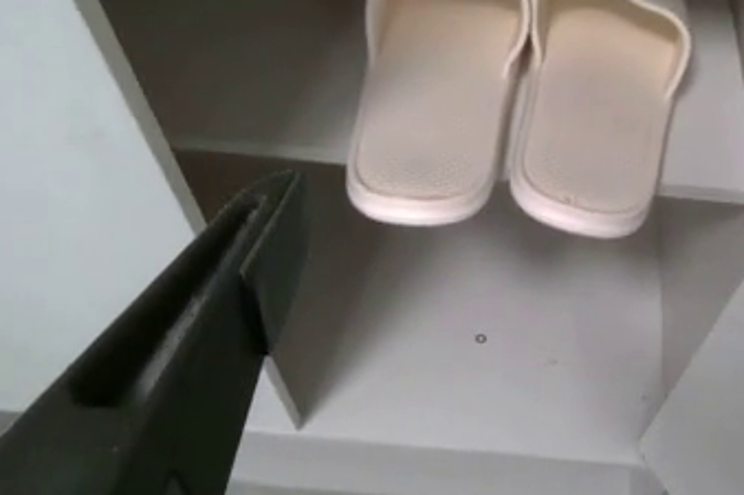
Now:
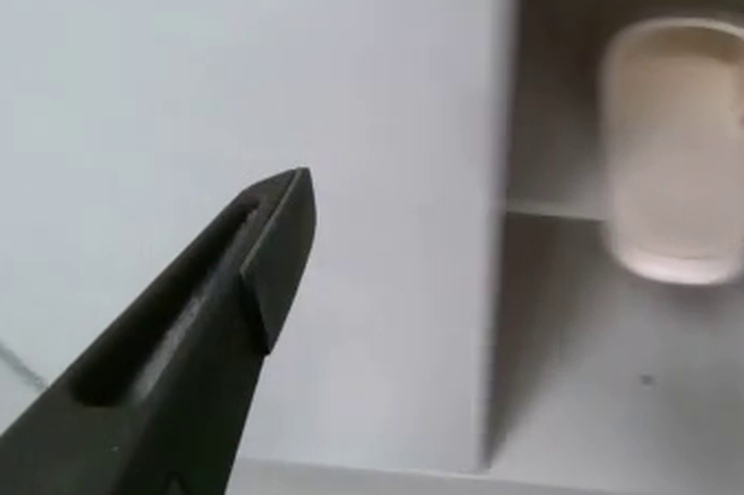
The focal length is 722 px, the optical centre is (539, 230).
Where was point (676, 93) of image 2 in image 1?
[442, 37]
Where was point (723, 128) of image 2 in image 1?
[485, 73]
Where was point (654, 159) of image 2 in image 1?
[408, 103]
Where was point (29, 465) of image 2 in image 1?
on the gripper
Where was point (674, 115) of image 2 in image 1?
[437, 59]
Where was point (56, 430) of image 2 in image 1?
on the gripper
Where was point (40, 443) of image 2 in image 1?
on the gripper
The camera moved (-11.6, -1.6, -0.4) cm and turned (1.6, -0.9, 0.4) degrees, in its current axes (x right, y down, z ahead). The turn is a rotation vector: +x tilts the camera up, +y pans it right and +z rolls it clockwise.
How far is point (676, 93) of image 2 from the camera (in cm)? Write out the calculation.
Match in image 1: (442, 37)
Lens distortion: small
With the camera's turn undone = (442, 37) rotated by (-1.6, 0.9, -0.4) degrees = (453, 59)
Parallax in x = 453 − 676 = -223 px
Pixels from centre = 453 − 539 = -86 px
Depth = (focal length × move right − pixels from centre × move ahead) ÷ parallax = (722 × (-11.6) − (-86) × (-0.4)) ÷ (-223) = (-8375.2 − 34.4) ÷ (-223) = -8409.6 ÷ (-223) = 37.7 cm
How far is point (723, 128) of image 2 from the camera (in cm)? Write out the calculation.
Match in image 1: (485, 73)
Lens distortion: small
With the camera's turn undone = (485, 73) rotated by (-1.6, 0.9, -0.4) degrees = (496, 94)
Parallax in x = 496 − 723 = -227 px
Pixels from centre = 496 − 539 = -43 px
Depth = (focal length × move right − pixels from centre × move ahead) ÷ parallax = (722 × (-11.6) − (-43) × (-0.4)) ÷ (-227) = (-8375.2 − 17.2) ÷ (-227) = -8392.4 ÷ (-227) = 37.0 cm
